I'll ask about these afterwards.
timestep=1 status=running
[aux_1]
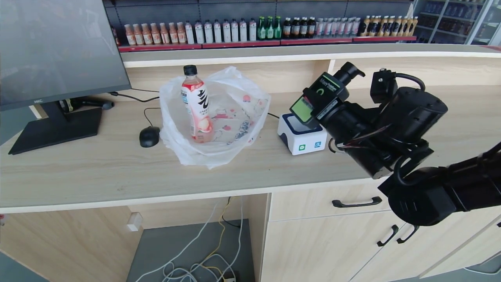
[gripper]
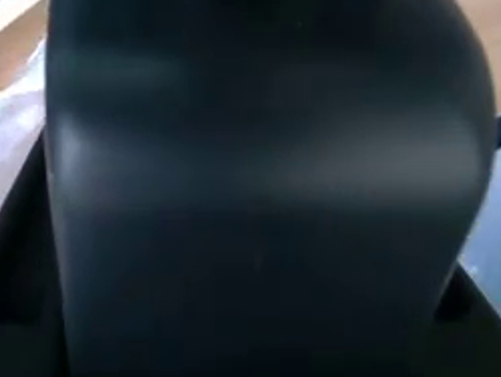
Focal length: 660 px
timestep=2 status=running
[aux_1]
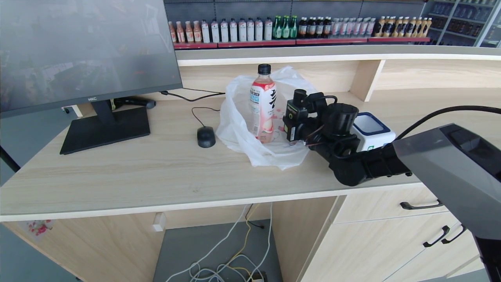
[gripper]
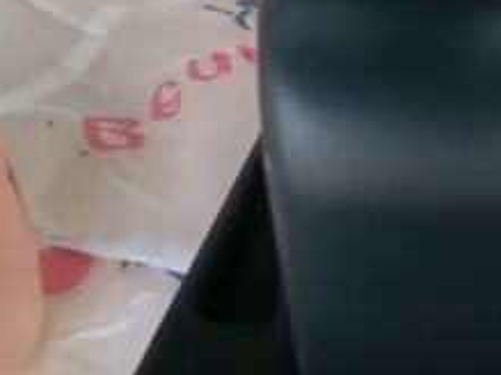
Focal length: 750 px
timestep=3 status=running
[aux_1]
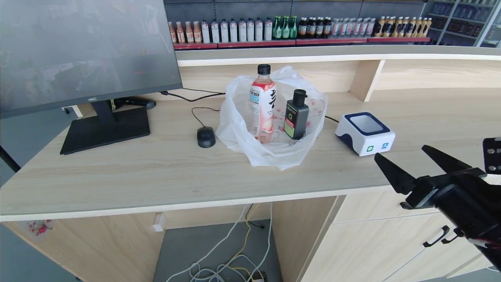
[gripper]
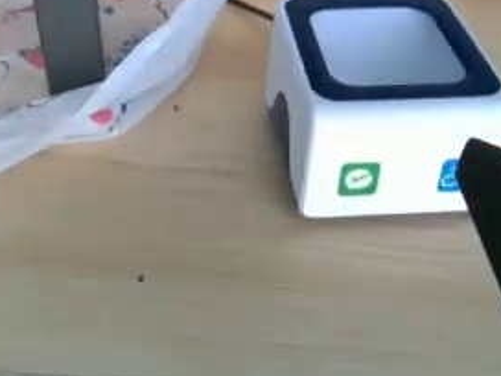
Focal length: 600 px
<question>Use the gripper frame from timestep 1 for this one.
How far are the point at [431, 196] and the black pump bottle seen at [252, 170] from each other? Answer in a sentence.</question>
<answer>The real-world distance between the point at [431, 196] and the black pump bottle seen at [252, 170] is approximately 15 mm.</answer>
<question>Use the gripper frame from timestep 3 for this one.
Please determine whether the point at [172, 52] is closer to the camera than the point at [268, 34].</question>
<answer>yes</answer>
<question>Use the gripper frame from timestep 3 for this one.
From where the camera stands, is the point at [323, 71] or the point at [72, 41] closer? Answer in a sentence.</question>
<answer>Comparing how far the point at [323, 71] and the point at [72, 41] are from the camera, the nearer is the point at [323, 71].</answer>
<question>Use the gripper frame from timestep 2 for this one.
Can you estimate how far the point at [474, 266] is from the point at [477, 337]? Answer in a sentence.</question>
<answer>The real-world distance between the point at [477, 337] and the point at [474, 266] is approximately 9 mm.</answer>
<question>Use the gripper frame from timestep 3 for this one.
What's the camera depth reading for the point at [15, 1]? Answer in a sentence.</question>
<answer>The point at [15, 1] lies at roughly 472 mm from the camera.</answer>
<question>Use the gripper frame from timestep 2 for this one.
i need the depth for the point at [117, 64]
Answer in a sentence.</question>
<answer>The point at [117, 64] has a depth from the camera of 204 mm.</answer>
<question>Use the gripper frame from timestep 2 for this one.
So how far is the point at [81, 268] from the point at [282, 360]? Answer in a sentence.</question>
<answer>The 3D distance between the point at [81, 268] and the point at [282, 360] comes to 91 mm.</answer>
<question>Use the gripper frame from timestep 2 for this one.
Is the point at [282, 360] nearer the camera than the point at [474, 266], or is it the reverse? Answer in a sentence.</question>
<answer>Comparing the point at [282, 360] and the point at [474, 266], the smaller distance from the camera belongs to the point at [474, 266].</answer>
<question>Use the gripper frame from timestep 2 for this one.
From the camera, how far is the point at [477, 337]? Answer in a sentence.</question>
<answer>As far as I can tell, the point at [477, 337] is 61 mm from the camera.</answer>
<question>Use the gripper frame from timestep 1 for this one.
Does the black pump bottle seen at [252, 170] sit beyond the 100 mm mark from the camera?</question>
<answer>no</answer>
